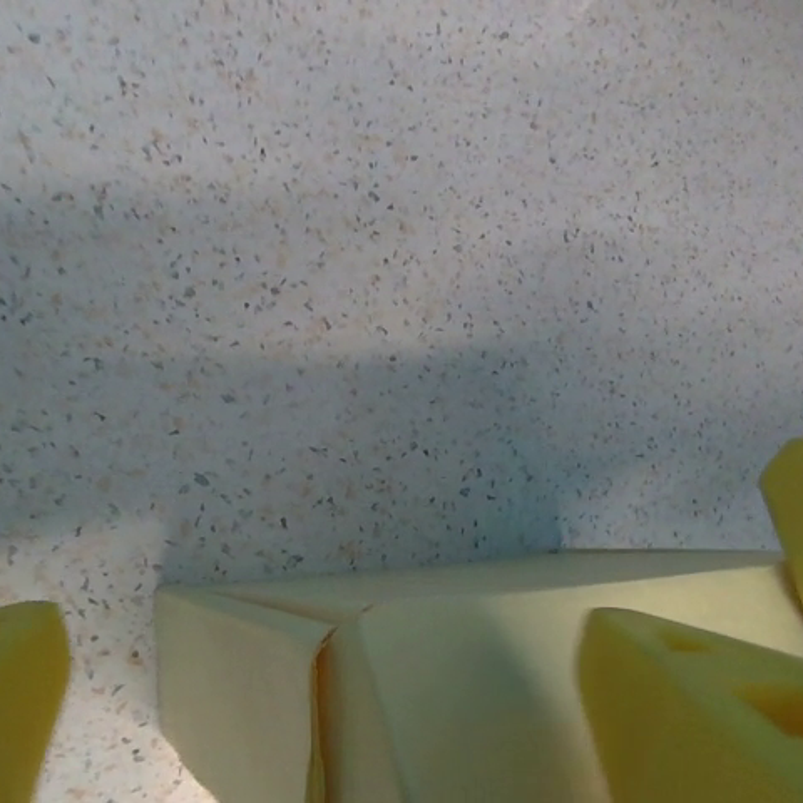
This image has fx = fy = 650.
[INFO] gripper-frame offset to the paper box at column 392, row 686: Right: 10 millimetres, down: 5 millimetres, back: 3 millimetres.
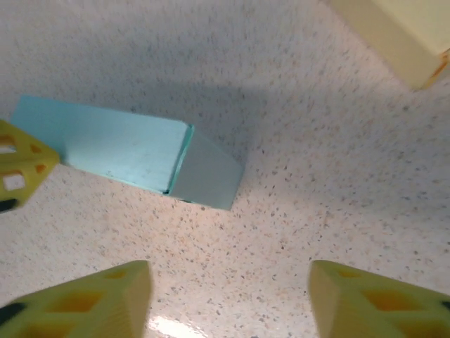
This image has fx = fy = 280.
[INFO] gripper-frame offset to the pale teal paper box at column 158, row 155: Left: 39 millimetres, up: 13 millimetres, forward: 71 millimetres.
